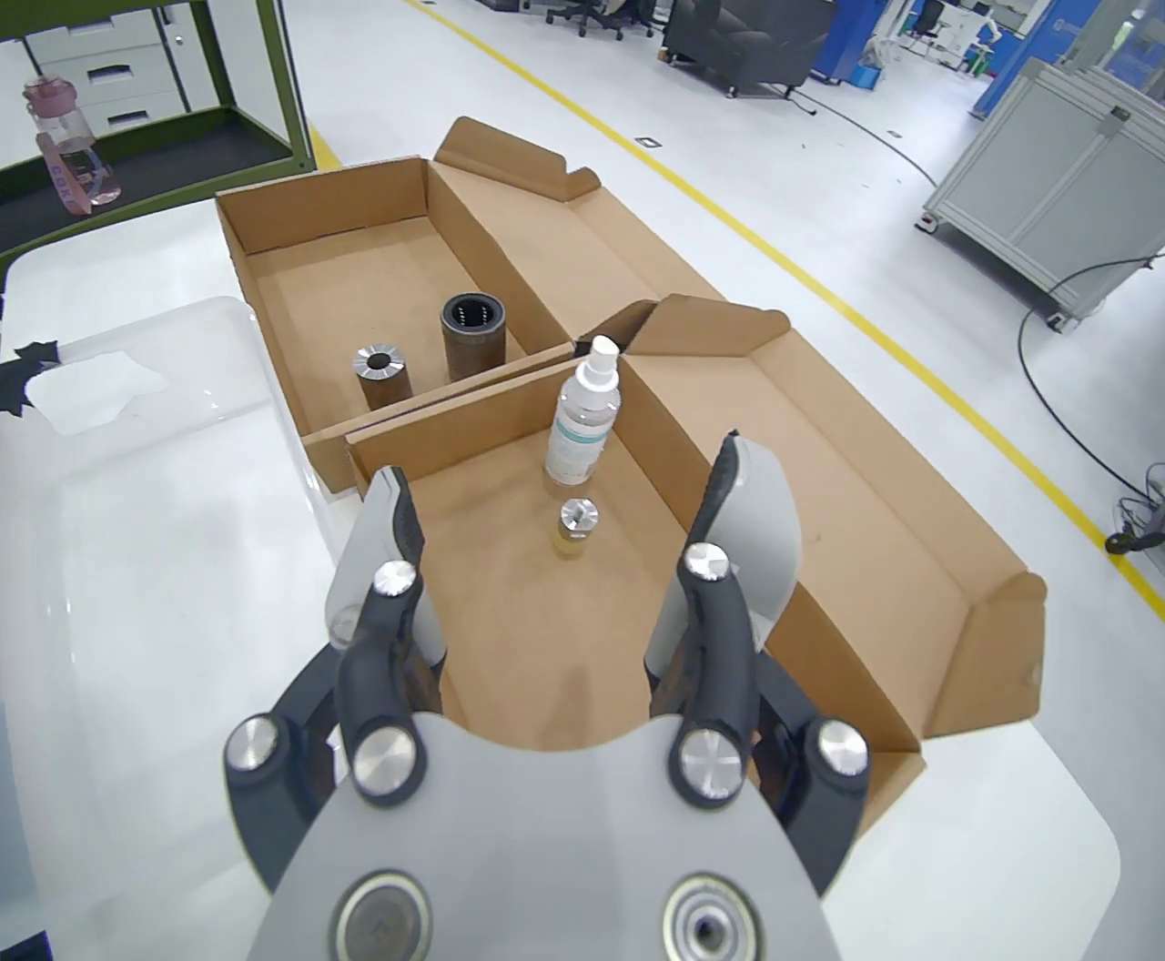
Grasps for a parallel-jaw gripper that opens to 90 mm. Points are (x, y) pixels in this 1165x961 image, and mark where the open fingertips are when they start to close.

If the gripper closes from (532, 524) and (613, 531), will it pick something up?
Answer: Yes

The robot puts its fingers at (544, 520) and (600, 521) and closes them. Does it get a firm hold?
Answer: Yes

